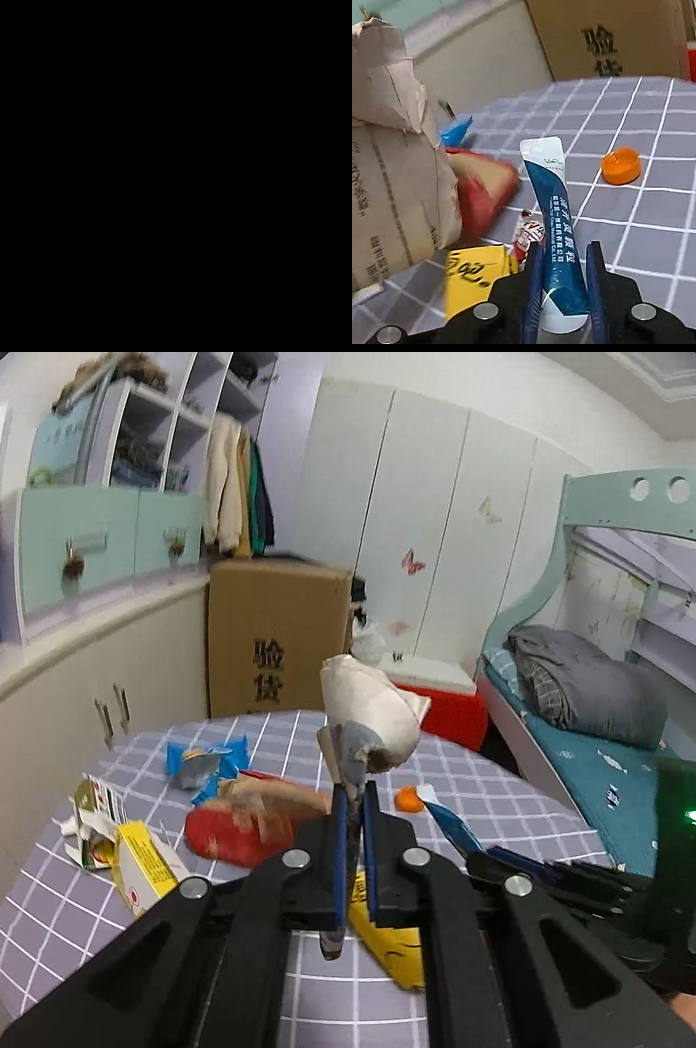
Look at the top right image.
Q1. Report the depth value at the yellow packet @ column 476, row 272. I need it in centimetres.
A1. ~16.9 centimetres

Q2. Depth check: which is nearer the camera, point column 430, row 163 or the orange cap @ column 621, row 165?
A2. Point column 430, row 163

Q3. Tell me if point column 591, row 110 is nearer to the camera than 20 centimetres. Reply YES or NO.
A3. NO

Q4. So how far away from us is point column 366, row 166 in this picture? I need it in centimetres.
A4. ~15.0 centimetres

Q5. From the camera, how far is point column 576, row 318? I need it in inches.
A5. ~4.0 inches

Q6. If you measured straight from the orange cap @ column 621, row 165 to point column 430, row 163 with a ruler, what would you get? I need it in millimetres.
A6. ~134 millimetres

